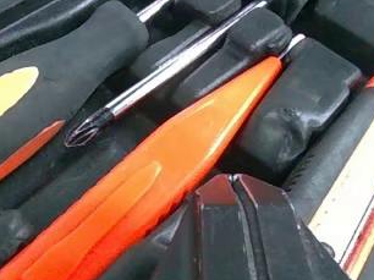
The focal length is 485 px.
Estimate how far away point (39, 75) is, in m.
0.118
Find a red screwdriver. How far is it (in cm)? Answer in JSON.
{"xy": [134, 192], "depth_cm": 11.2}
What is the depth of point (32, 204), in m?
0.113
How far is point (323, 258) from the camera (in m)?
0.070
